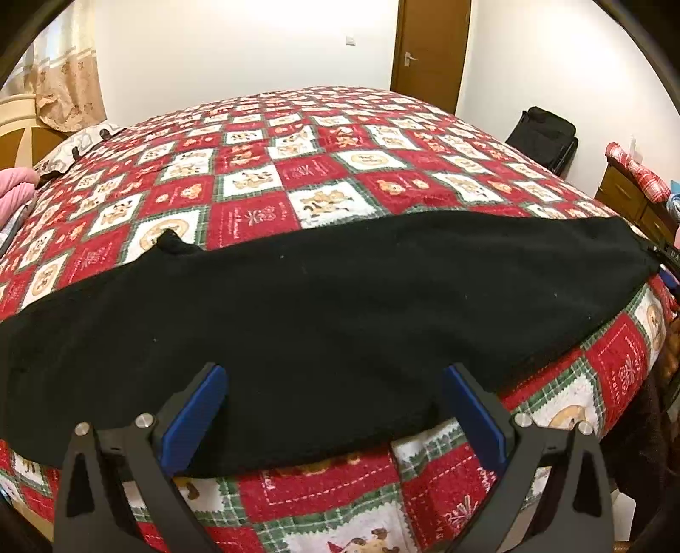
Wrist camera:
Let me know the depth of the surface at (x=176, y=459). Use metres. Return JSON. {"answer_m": 0.057}
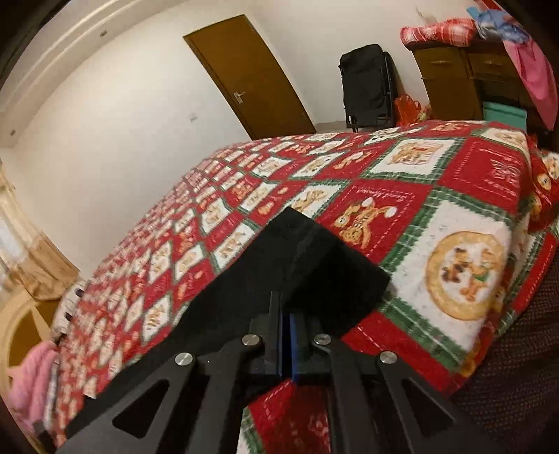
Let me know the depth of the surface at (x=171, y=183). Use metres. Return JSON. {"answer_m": 2.064}
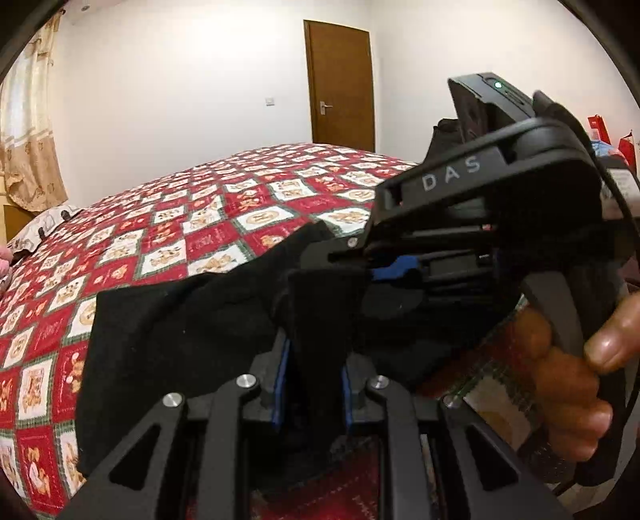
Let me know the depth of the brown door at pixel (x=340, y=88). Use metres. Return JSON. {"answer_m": 2.166}
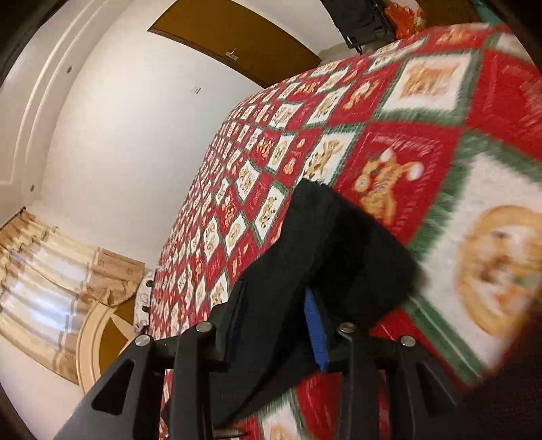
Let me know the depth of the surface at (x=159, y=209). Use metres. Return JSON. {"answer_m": 2.183}
